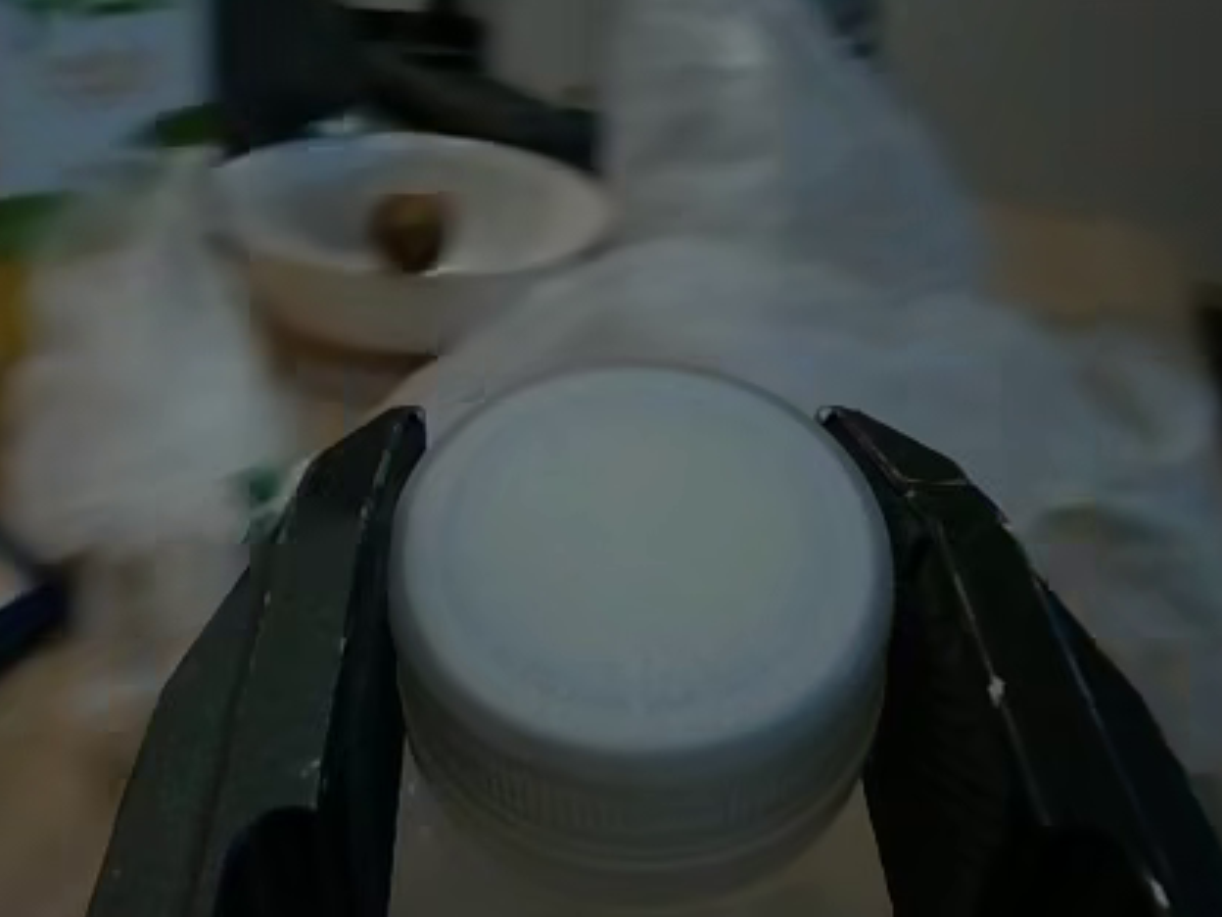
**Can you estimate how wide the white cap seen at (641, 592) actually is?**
Approx. 3.3 cm

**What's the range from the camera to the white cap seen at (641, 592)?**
Approx. 8.1 cm

